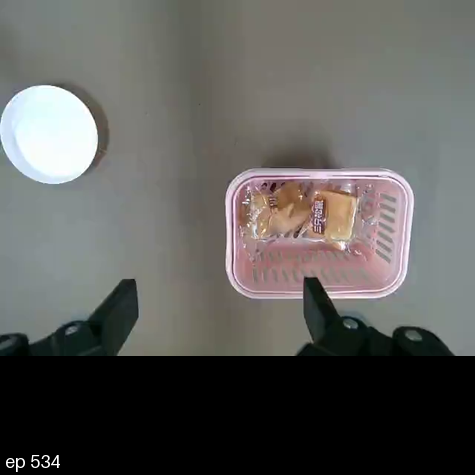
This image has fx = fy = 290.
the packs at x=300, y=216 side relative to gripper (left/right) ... Right.
